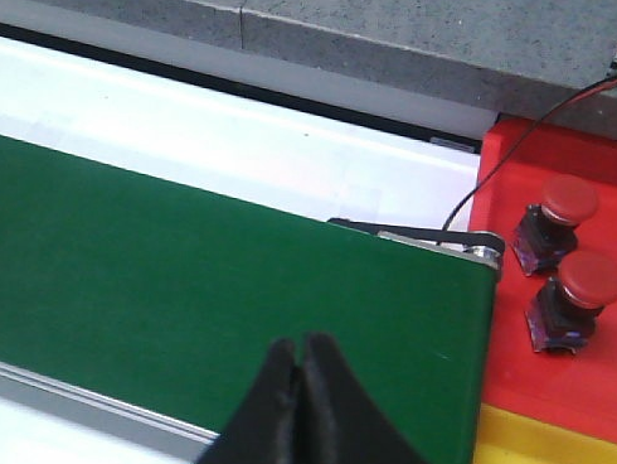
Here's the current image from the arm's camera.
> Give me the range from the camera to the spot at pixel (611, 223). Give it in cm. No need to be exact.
about 50 centimetres
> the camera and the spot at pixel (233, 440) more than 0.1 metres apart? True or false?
false
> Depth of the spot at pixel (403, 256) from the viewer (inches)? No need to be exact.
about 15 inches
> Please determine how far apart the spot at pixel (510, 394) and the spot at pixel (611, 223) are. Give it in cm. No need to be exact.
about 20 centimetres
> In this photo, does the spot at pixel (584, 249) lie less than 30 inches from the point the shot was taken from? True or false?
true
